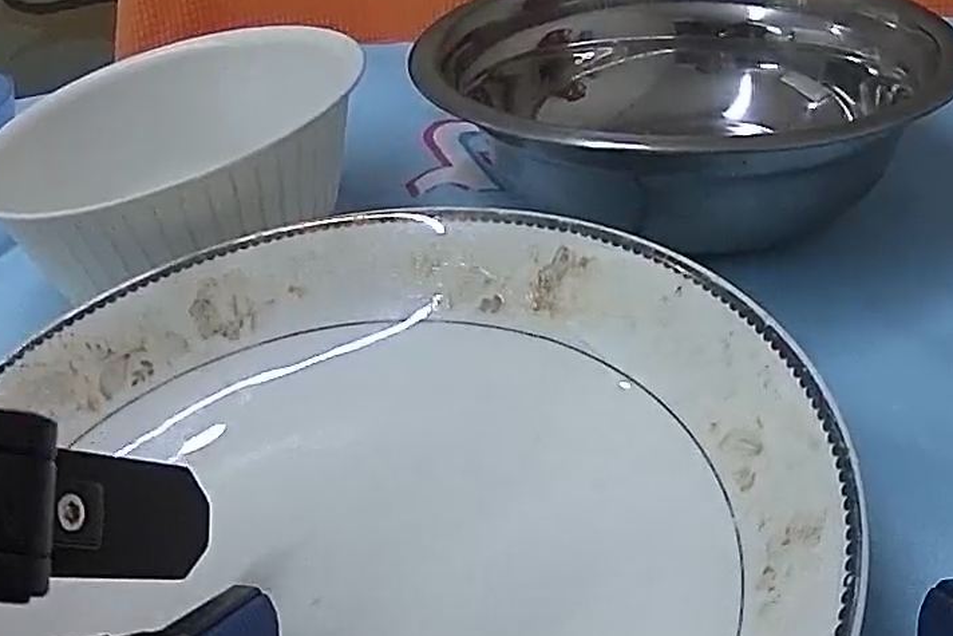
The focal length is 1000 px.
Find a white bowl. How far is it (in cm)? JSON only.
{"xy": [109, 165], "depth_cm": 26.6}
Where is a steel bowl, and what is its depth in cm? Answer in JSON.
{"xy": [681, 105], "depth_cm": 27.0}
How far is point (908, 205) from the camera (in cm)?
24.9
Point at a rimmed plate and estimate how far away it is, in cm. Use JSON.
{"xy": [540, 498], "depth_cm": 17.1}
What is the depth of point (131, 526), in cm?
12.0
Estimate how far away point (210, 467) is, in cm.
18.4
